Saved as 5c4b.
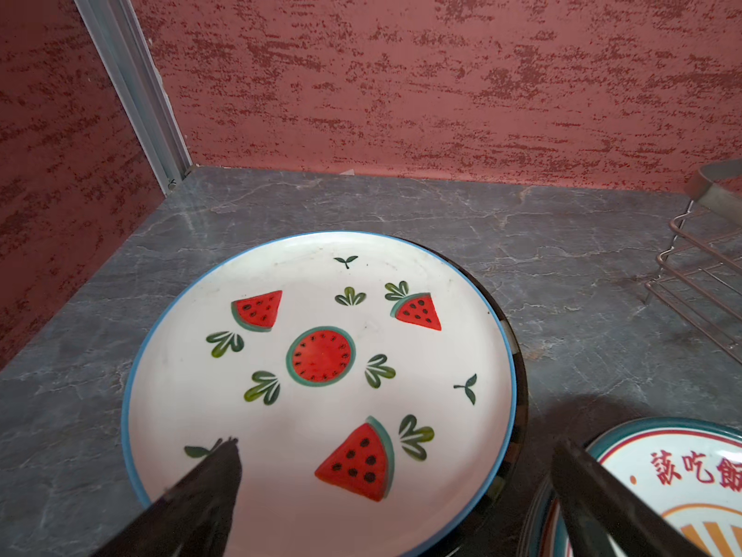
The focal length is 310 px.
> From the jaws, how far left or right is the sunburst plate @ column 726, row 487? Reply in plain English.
About 16.4 centimeters to the right.
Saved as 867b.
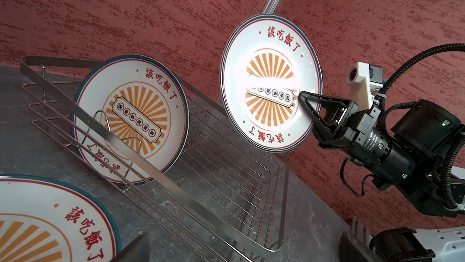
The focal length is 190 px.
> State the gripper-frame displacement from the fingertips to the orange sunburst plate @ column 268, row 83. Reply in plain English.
3.9 centimeters to the right, 2.5 centimeters up and 21.5 centimeters forward, gripper frame.
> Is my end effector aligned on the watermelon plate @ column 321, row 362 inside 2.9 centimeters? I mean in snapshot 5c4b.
Nope.
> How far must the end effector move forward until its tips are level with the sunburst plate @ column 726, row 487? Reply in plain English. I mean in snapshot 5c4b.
Roughly 3.1 centimeters.
